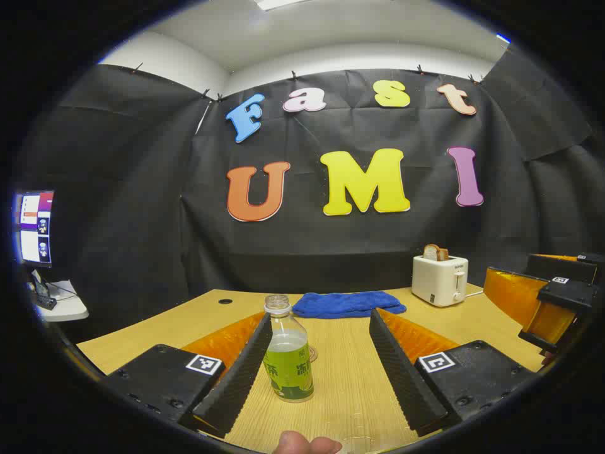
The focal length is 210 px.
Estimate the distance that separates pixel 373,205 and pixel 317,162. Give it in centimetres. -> About 27.4 cm
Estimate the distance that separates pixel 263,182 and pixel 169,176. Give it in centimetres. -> About 49.4 cm
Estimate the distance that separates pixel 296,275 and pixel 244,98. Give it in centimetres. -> About 109.8 cm
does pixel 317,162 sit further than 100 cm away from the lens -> No
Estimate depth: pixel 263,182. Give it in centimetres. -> About 78.8 cm
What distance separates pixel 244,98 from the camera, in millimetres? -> About 900 mm
